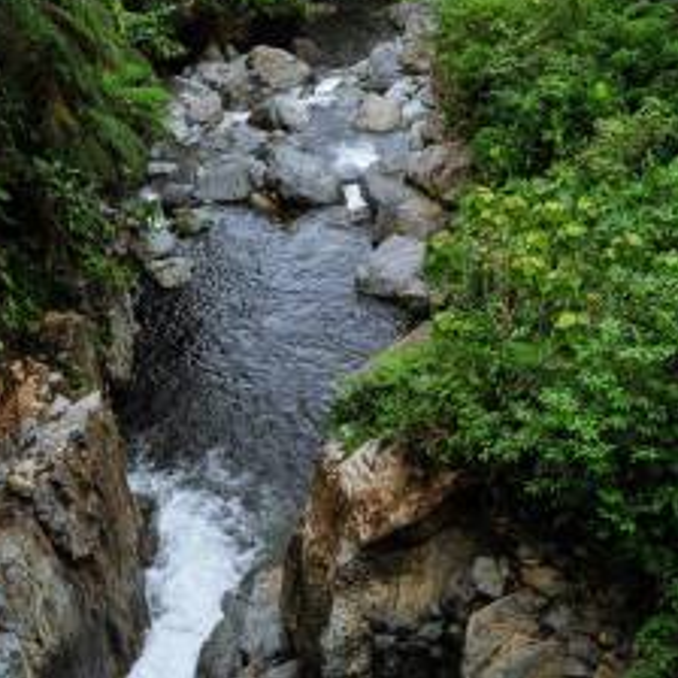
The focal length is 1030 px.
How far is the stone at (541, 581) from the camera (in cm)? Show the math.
Edge pixels: (520, 569), (564, 591)
Real size ≈ 31.0 cm
Size in pixels = sqrt((564 - 520)^2 + (591 - 569)^2) = 49 px
Distance = focal length * real size / size in pixels = 1030 * 31.0 / 49 = 651.6 cm
